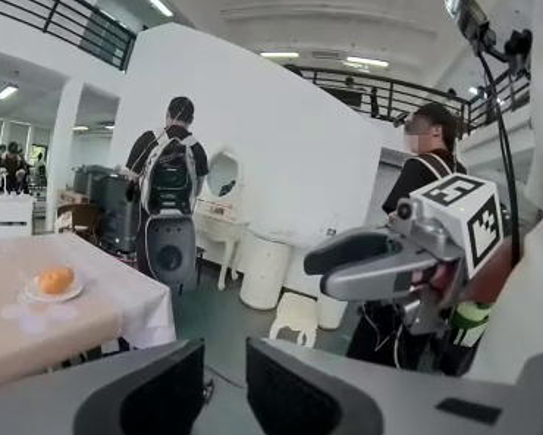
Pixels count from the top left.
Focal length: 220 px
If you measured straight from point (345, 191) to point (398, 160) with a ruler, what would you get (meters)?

2.45 m

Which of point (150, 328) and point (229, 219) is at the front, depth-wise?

point (150, 328)

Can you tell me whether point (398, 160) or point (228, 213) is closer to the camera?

point (228, 213)

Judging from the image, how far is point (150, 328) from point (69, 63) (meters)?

3.53 m

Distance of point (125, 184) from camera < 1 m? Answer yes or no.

no

